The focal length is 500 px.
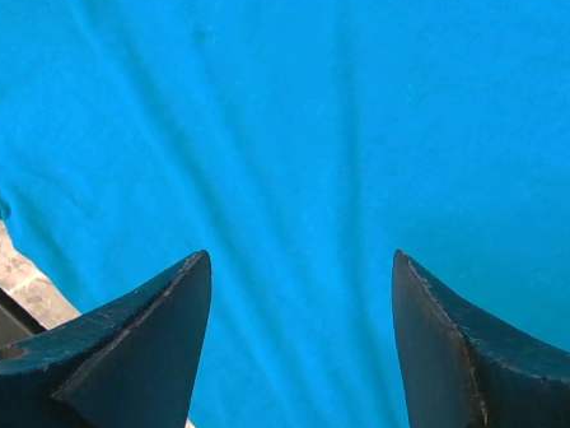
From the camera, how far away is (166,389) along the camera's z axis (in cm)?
10.9

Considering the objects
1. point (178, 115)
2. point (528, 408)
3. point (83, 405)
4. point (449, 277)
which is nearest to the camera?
point (528, 408)

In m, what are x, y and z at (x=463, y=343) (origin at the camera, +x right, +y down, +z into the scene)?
(0.030, 0.021, 0.081)

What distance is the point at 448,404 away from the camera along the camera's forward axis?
0.082m

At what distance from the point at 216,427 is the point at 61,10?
245 millimetres

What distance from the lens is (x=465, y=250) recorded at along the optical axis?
0.241 m

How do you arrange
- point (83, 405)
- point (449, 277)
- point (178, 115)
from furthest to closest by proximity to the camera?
point (178, 115)
point (449, 277)
point (83, 405)

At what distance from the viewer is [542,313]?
0.773ft

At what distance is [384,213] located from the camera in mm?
248

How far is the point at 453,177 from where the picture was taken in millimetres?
238

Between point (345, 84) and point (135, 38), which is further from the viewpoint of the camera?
point (135, 38)

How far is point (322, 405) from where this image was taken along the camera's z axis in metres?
0.266

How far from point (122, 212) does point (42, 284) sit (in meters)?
0.070

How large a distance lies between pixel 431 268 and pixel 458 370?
176mm

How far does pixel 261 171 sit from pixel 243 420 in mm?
138

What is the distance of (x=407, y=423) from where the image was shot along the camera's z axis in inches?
10.12

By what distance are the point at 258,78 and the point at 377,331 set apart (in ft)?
0.470

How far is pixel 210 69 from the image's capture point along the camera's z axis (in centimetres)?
26.1

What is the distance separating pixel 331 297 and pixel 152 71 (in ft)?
0.499

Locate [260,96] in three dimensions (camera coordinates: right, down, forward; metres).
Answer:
(-0.012, -0.060, 0.256)

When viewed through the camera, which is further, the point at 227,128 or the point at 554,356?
the point at 227,128

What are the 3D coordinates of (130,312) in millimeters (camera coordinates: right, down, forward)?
(-30, 19, 100)

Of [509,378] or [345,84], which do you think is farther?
[345,84]
